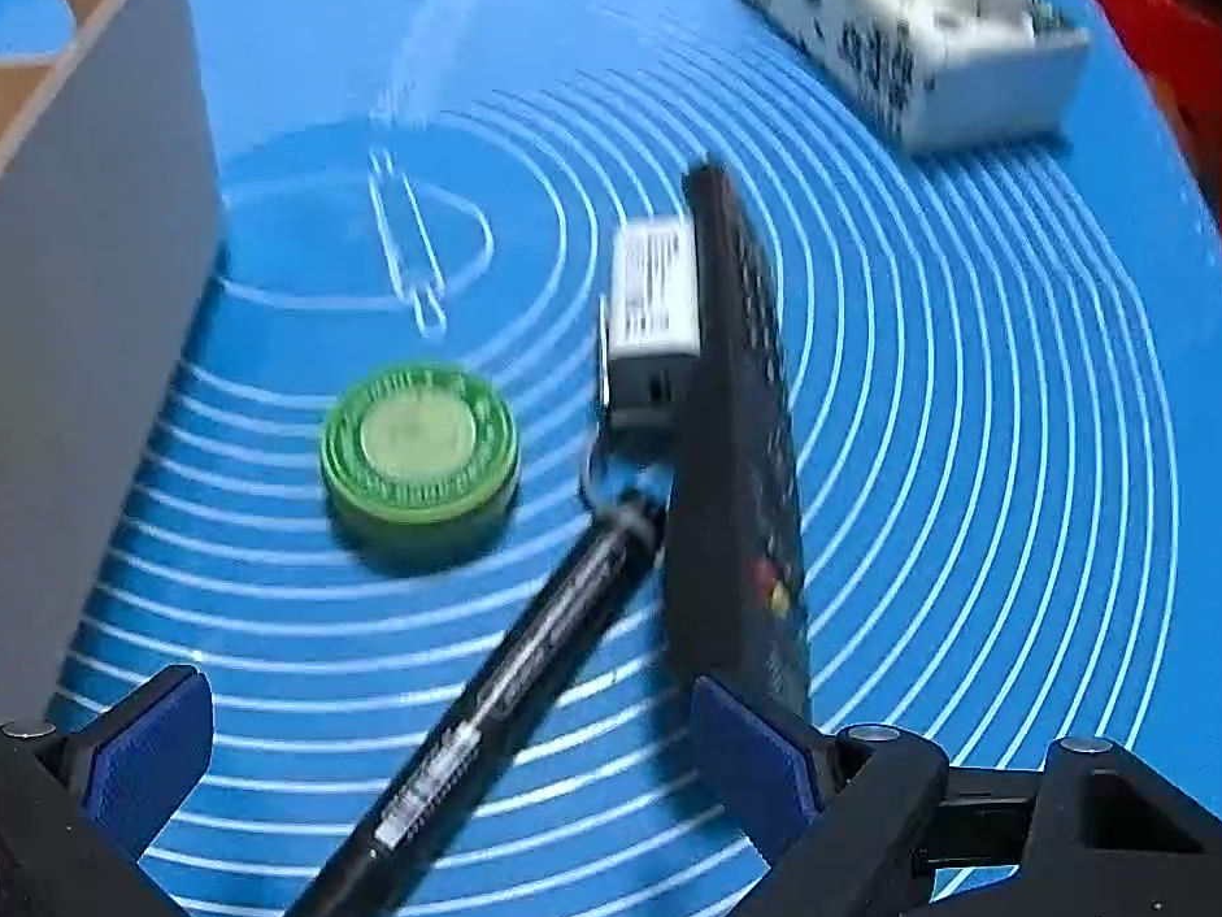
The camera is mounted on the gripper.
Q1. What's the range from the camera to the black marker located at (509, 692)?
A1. 20.3 centimeters, roughly.

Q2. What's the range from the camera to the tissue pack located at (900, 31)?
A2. 29.6 centimeters, roughly.

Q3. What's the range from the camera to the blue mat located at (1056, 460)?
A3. 24.8 centimeters, roughly.

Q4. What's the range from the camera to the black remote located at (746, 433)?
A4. 20.9 centimeters, roughly.

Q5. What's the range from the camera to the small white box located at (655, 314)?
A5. 23.7 centimeters, roughly.

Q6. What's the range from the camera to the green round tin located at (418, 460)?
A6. 23.2 centimeters, roughly.

